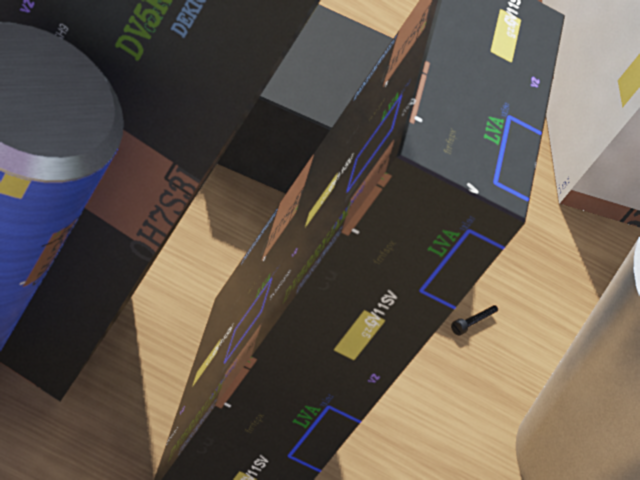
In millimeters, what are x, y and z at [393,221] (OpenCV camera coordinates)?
(19, -5, 546)

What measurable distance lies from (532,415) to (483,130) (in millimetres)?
193

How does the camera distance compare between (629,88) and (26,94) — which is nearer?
(26,94)

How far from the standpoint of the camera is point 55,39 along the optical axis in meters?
0.555

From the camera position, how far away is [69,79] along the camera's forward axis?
0.548 meters

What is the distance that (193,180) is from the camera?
0.578 m

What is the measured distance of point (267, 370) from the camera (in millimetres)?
595

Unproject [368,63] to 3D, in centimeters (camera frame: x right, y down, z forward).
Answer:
(1.8, -6.4, 76.1)

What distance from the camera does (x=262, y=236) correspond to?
67.5 cm

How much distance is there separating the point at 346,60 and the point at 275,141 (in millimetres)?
43

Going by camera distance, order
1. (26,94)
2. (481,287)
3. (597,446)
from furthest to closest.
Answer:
(481,287)
(597,446)
(26,94)

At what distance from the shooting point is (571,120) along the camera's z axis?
0.829 meters

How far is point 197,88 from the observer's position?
0.558 meters

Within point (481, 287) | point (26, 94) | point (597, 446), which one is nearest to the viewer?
point (26, 94)

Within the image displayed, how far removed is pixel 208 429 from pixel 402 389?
122 millimetres

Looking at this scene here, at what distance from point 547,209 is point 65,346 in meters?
0.247

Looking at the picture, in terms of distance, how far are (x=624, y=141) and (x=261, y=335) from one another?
0.816ft

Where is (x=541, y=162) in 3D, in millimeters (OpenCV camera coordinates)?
(88, -31, 832)

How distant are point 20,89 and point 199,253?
0.624ft

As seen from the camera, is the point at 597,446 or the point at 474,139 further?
the point at 597,446

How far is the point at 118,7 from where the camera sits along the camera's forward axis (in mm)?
551

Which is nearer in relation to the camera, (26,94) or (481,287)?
(26,94)

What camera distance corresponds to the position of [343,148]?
0.610 metres
